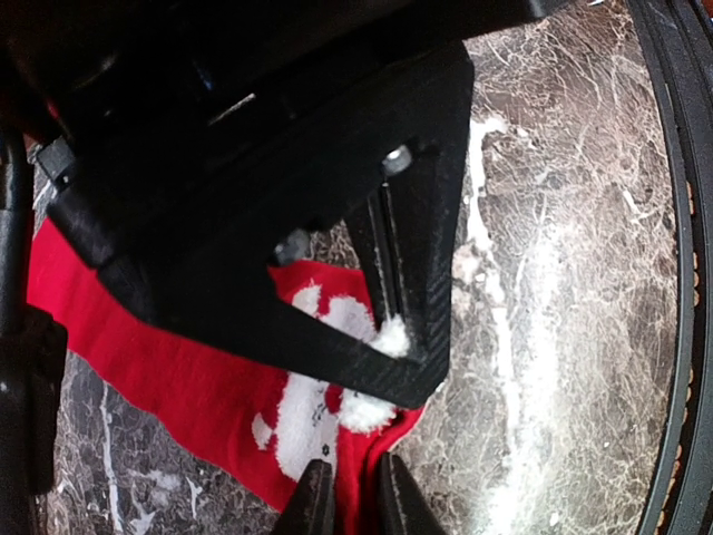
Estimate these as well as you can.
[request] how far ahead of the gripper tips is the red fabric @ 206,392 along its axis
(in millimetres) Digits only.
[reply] 38
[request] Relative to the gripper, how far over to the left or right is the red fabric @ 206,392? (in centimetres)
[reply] 5 left
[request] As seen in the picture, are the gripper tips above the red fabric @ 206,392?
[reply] no
